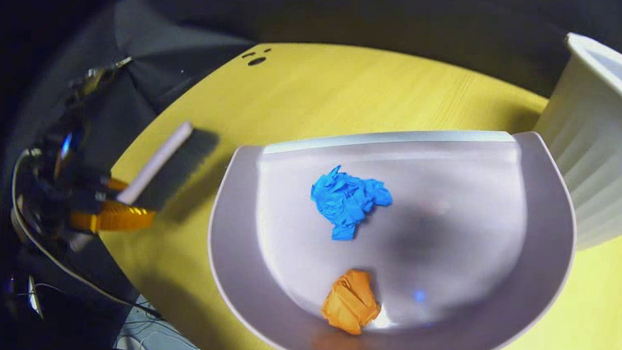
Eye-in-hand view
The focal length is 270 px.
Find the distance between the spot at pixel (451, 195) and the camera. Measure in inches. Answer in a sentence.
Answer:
The spot at pixel (451, 195) lies at roughly 5.6 inches from the camera.
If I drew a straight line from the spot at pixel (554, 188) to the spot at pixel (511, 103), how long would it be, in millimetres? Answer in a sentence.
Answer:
The segment joining the spot at pixel (554, 188) and the spot at pixel (511, 103) has a length of 372 millimetres.
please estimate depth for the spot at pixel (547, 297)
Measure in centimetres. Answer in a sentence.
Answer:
In camera coordinates, the spot at pixel (547, 297) has a depth of 6.2 centimetres.
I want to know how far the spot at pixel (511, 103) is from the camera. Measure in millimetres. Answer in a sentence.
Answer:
Along the camera's viewing axis, the spot at pixel (511, 103) is 359 millimetres out.
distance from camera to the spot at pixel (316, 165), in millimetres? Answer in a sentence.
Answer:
From the lens, the spot at pixel (316, 165) is about 181 millimetres away.
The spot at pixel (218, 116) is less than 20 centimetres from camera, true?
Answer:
no
